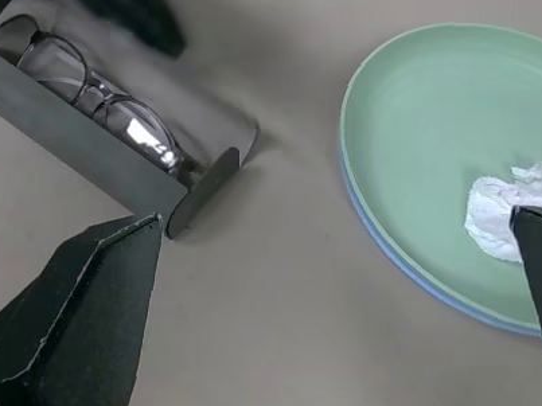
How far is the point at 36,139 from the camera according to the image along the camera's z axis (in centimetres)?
9.3

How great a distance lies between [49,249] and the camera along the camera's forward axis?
0.093 meters

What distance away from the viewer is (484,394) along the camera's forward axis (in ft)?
0.289

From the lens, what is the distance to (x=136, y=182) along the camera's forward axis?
0.086 m

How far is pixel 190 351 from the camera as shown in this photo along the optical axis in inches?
3.44

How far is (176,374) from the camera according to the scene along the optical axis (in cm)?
8.6
